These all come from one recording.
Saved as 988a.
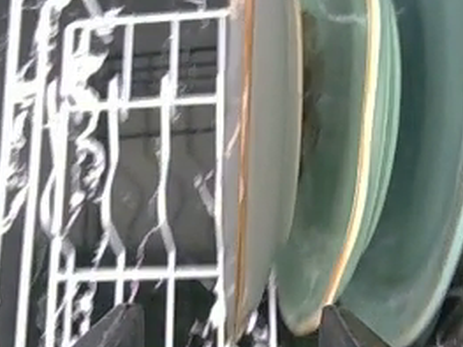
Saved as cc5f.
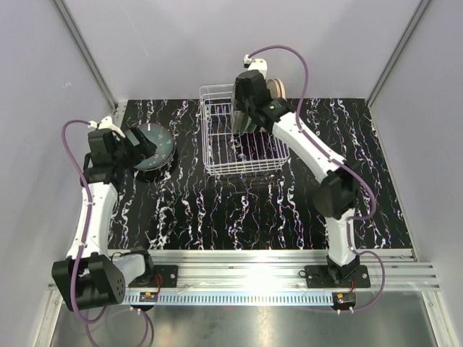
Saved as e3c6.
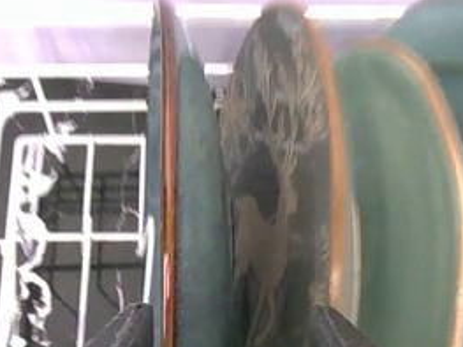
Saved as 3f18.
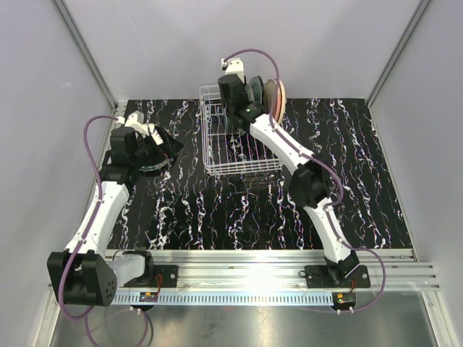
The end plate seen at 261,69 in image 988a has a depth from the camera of 23.7 cm.
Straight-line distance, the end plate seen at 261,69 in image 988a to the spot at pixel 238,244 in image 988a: 6.0 cm.
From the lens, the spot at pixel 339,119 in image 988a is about 26.7 cm away.
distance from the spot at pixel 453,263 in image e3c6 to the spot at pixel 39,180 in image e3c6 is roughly 28.4 cm
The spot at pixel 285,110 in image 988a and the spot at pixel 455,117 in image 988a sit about 6.0 cm from each other.
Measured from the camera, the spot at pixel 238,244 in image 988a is 24.0 cm away.
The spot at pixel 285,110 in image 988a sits 25.6 cm from the camera.
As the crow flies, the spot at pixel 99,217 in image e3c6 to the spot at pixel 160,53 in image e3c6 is 22.4 cm.
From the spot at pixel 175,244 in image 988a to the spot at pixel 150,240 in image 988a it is 1.6 cm.
